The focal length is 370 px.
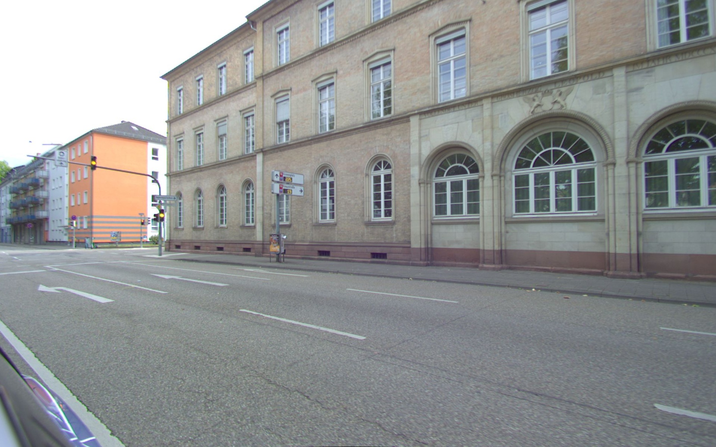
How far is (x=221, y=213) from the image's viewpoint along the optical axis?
989 inches

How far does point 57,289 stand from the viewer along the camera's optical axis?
991 cm

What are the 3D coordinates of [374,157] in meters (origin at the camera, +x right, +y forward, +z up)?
(0.95, 15.85, 2.69)

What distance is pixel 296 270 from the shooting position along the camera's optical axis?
14.9 metres

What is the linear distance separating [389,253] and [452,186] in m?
3.62

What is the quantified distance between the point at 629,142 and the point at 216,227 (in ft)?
72.9

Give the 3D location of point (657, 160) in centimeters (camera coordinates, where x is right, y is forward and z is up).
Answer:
(838, 1022, 165)

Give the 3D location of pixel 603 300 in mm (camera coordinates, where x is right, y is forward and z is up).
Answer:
(5236, 7755, -1586)

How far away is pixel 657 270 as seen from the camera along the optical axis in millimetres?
10063

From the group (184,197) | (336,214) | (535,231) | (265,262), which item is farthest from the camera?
(184,197)

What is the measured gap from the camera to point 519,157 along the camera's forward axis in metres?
12.5

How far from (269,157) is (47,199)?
49665 millimetres

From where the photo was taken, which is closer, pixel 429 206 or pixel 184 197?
pixel 429 206

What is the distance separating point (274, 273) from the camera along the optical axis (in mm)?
13942

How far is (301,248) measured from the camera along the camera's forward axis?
18630 mm

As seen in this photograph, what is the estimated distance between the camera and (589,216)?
1104 centimetres

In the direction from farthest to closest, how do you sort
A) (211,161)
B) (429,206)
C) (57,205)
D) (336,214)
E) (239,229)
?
(57,205) > (211,161) > (239,229) > (336,214) > (429,206)

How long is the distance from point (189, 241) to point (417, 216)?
1917 cm

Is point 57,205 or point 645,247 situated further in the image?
point 57,205

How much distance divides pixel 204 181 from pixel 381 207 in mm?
15327

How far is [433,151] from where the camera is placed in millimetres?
13994

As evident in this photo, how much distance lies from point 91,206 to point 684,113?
47.6m

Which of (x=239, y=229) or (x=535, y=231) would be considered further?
(x=239, y=229)
